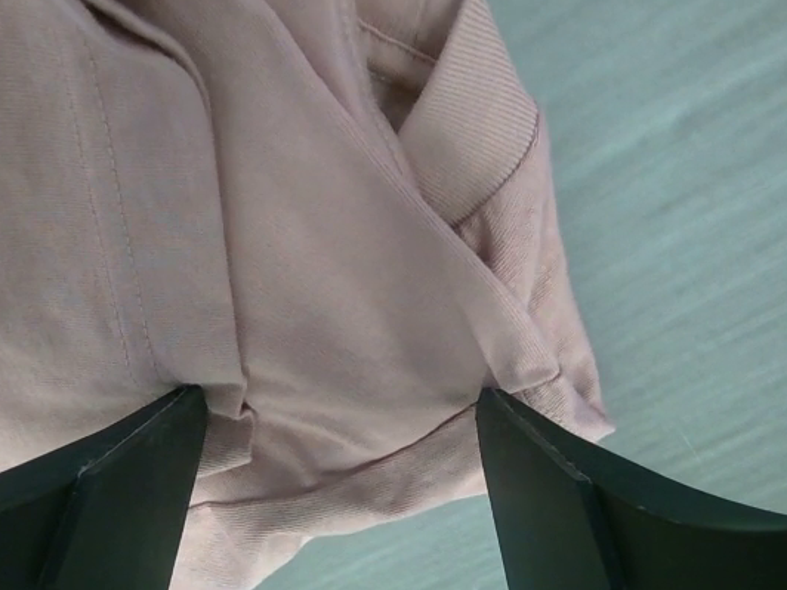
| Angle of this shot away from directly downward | 26° |
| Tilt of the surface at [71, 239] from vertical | 82° |
